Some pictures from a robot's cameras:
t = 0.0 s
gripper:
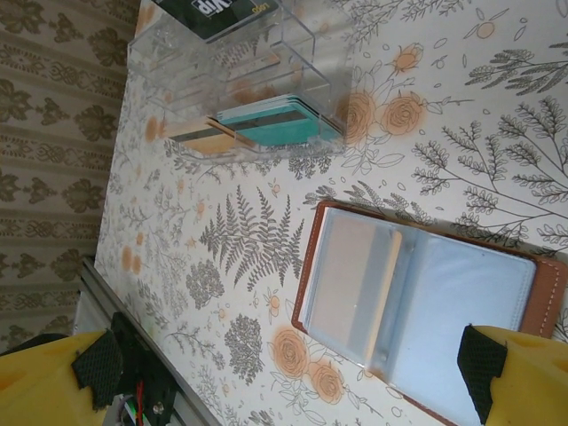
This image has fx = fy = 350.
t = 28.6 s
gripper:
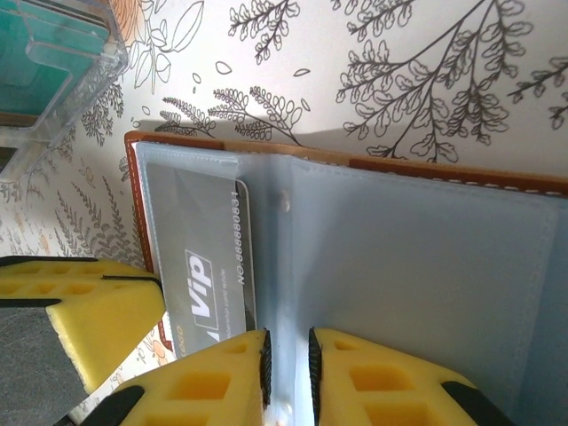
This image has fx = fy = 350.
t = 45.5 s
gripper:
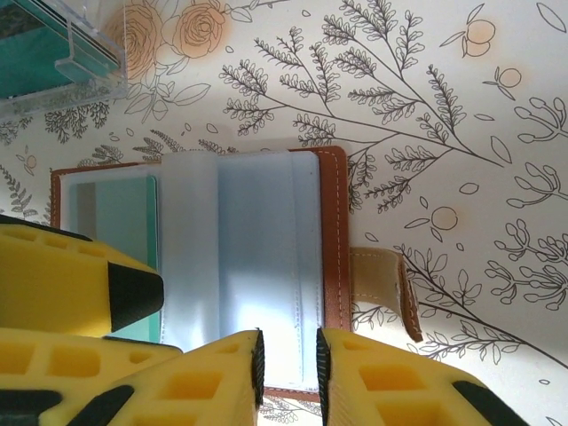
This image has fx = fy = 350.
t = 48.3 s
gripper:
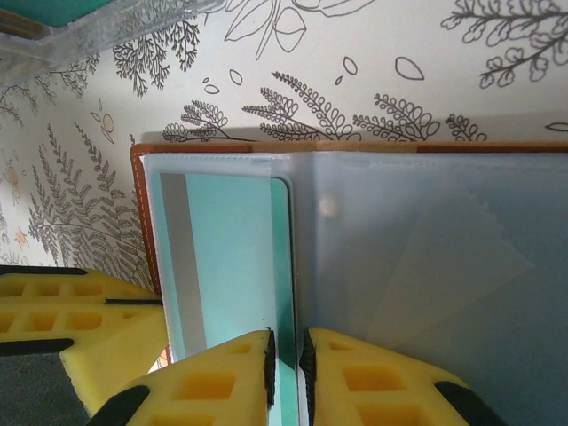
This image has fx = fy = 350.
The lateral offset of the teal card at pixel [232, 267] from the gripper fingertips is 17 mm left.
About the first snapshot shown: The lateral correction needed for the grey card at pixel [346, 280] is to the right.
